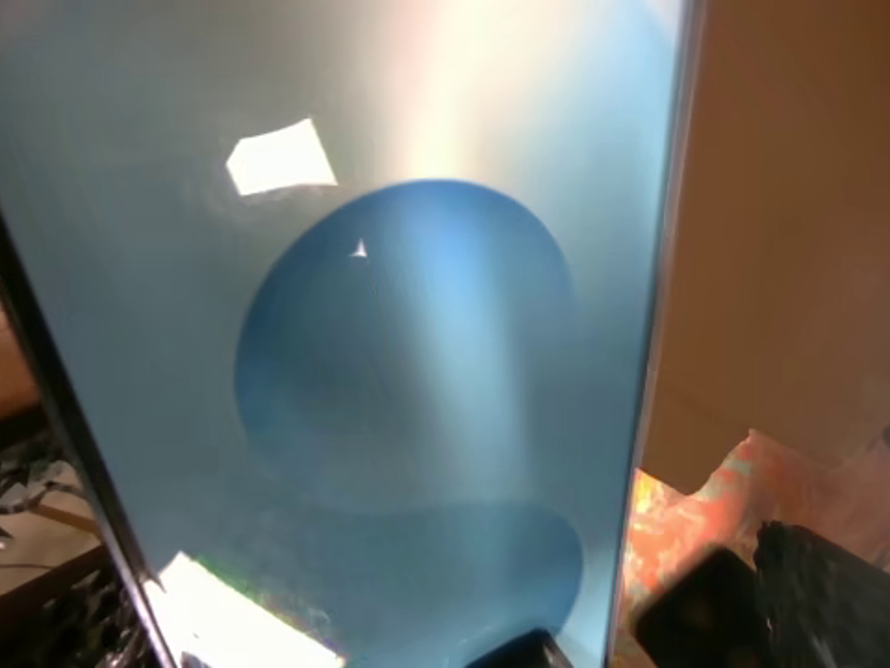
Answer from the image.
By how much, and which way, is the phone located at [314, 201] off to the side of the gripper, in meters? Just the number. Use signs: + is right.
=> -0.018
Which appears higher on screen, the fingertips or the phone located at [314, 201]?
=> the phone located at [314, 201]
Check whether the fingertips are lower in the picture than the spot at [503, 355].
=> yes
